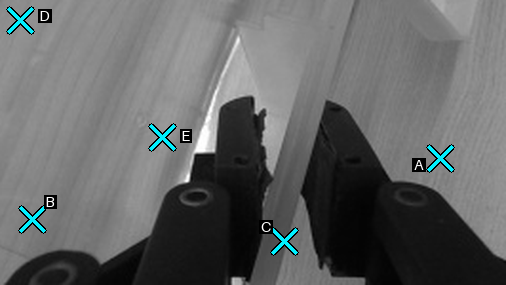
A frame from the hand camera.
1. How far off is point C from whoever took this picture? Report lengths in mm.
82 mm
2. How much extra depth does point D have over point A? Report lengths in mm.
26 mm
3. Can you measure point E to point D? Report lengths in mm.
98 mm
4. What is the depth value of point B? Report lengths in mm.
183 mm
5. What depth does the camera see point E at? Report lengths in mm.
184 mm
